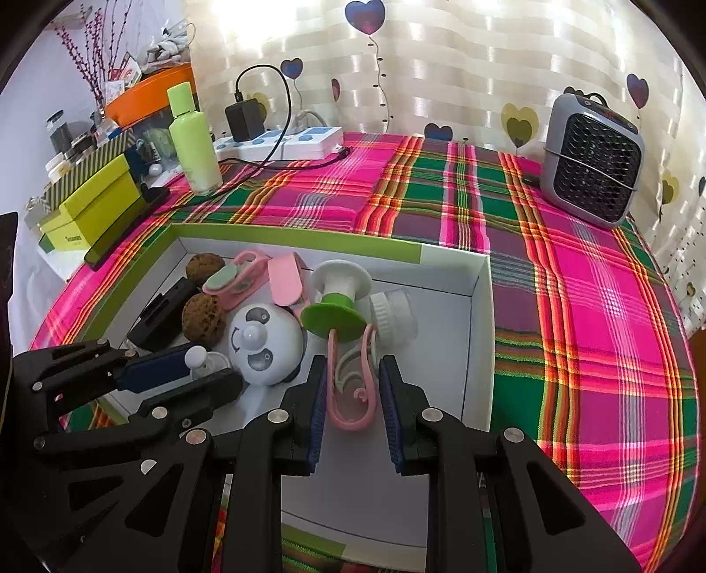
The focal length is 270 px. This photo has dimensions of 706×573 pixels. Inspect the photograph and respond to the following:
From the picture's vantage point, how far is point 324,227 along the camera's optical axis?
215mm

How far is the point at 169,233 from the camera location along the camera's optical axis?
0.624 ft

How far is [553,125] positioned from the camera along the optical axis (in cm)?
17.4

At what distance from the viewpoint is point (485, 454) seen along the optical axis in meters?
0.062

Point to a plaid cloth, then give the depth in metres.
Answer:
(573,309), 0.143 metres

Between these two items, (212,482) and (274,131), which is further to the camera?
(274,131)

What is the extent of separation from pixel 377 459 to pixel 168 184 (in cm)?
48.9

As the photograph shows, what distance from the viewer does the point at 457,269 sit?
0.143 m

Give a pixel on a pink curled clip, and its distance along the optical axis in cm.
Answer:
[353, 388], 11.7 cm

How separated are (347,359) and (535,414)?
10.3cm

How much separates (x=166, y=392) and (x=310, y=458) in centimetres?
7.3

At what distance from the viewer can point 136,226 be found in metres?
0.274

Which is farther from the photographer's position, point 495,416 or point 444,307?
point 444,307

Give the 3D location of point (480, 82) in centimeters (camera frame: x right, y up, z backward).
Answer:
(19.7, 32.5, -28.2)

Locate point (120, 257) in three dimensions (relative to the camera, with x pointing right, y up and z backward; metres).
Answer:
(-0.276, 0.047, -0.236)

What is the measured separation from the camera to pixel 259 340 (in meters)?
0.126

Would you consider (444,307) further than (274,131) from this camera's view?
No

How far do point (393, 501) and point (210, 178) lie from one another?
0.363m

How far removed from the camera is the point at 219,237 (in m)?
0.184
